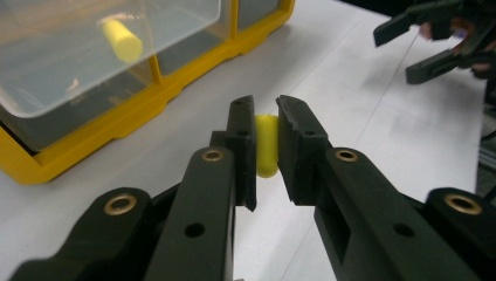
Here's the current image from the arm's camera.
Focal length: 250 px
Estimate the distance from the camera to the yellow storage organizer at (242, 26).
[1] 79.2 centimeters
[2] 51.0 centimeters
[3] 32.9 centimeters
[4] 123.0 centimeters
3
